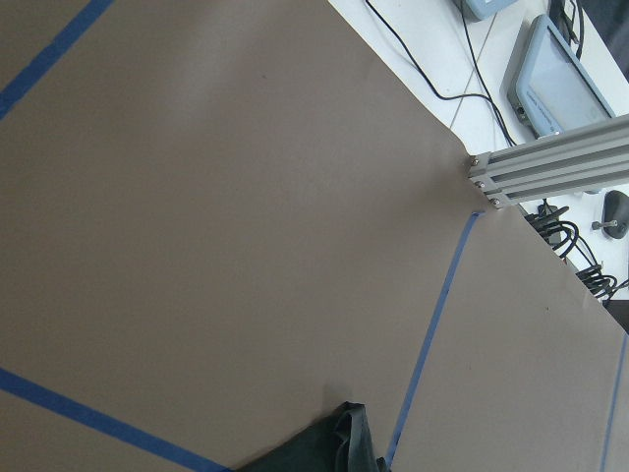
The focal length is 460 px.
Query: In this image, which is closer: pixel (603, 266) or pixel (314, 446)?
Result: It's pixel (314, 446).
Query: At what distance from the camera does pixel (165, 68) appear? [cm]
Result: Maybe 33.5 cm.
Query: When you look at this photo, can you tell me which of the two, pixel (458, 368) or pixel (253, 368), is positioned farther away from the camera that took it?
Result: Farther: pixel (458, 368)
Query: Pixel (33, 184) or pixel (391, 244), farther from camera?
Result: That's pixel (391, 244).
